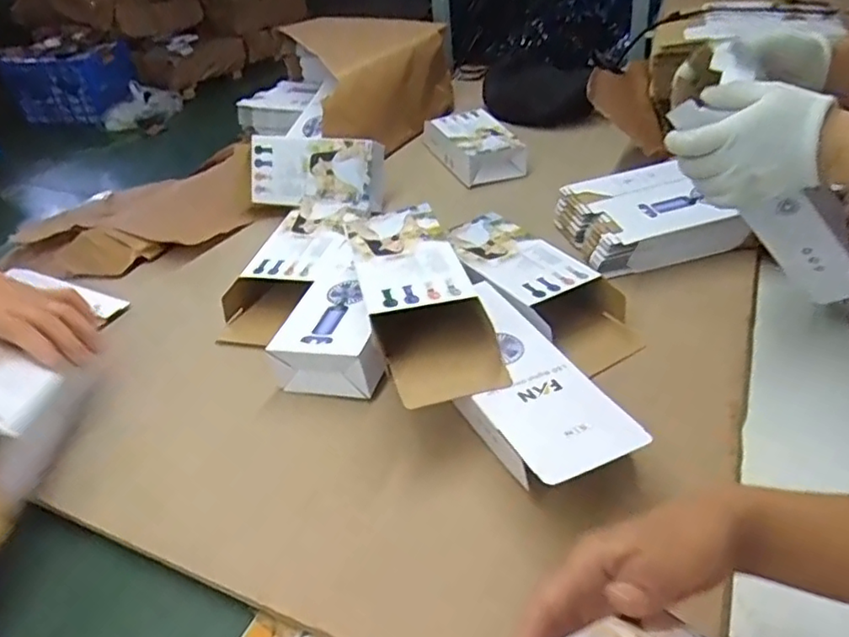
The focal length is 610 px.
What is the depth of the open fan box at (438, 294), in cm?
58.4
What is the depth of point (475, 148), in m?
1.001
